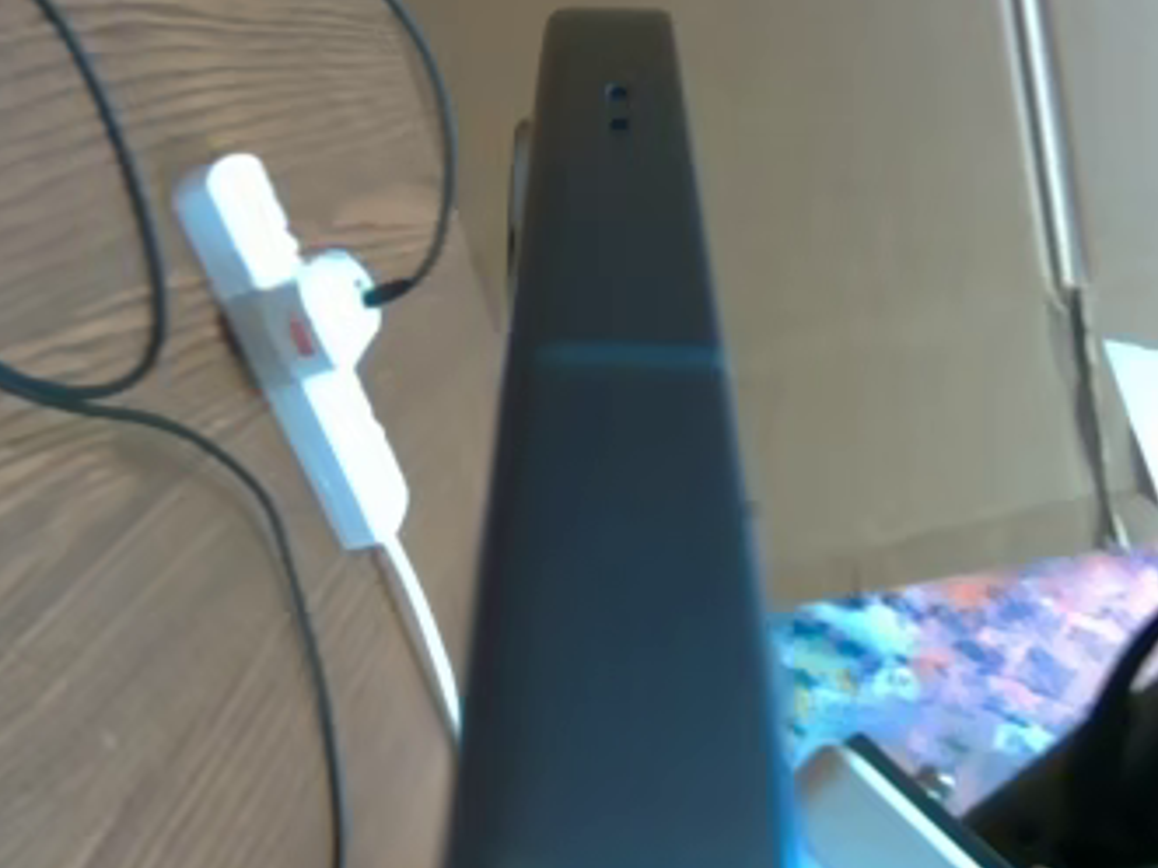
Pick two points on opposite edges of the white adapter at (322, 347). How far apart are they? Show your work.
Actual size: about 20.6 cm
Edge pixels: (228, 159), (405, 513)
Size in the image = sqrt((405 - 228)^2 + (513 - 159)^2) = 396 px
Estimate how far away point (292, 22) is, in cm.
70.0
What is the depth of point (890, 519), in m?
0.945
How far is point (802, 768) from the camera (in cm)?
15.1
